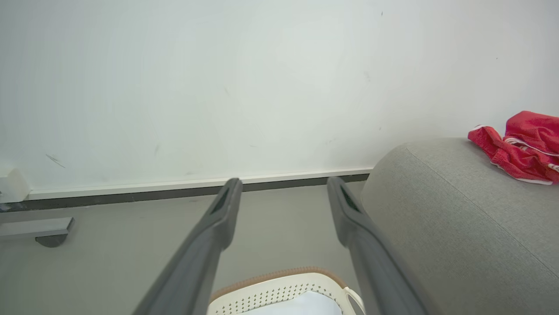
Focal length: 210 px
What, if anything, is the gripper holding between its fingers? The gripper is not holding anything between its fingers.
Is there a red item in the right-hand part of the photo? Yes, there is a red item in the right-hand part of the photo.
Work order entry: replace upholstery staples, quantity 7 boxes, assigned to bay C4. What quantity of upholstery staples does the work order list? The work order lists 7 boxes of upholstery staples.
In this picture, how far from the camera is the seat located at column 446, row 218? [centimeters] 43 cm
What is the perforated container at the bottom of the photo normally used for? Holding or storing items
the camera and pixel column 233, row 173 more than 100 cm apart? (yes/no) no
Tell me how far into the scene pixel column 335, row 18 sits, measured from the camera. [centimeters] 55 cm
